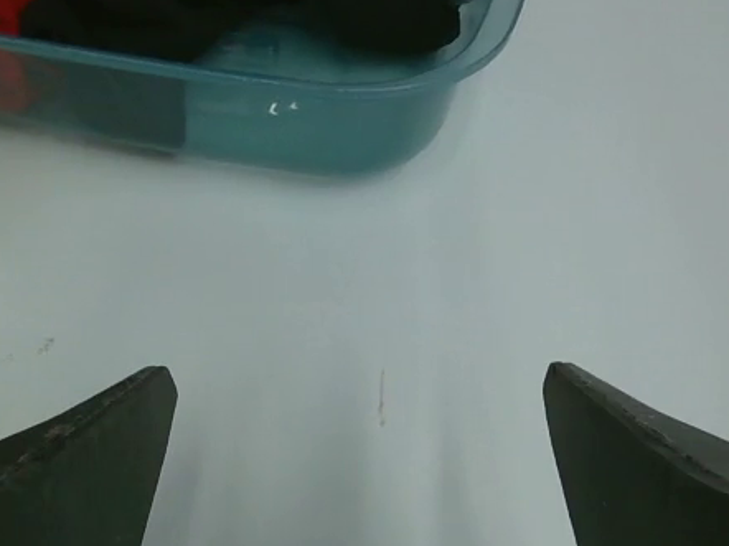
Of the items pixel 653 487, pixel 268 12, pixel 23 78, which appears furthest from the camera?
pixel 268 12

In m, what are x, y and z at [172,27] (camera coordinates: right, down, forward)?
(-0.098, -0.125, 0.331)

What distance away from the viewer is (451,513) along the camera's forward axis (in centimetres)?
22.1

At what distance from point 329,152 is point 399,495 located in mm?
160

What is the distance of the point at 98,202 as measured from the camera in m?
0.301

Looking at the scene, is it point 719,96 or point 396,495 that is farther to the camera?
point 719,96

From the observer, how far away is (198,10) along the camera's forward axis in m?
0.341

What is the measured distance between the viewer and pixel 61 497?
9.5 centimetres

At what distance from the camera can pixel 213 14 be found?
1.140 feet

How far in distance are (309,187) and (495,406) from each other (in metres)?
0.140

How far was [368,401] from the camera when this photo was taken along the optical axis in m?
0.246

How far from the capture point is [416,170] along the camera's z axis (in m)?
0.327

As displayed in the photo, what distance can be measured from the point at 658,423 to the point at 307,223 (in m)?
0.215

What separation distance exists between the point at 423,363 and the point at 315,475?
0.207 feet

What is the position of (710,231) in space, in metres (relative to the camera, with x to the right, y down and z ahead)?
(0.169, -0.020, 0.313)

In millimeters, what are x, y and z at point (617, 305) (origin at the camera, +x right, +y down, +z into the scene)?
(111, 14, 281)

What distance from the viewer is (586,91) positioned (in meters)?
0.378

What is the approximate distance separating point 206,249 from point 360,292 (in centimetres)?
7.2

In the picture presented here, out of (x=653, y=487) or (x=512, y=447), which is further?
(x=512, y=447)

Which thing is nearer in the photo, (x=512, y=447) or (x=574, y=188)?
(x=512, y=447)

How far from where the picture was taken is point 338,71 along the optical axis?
360mm

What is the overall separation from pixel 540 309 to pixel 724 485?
0.660 feet

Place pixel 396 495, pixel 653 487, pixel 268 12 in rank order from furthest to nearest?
pixel 268 12 → pixel 396 495 → pixel 653 487
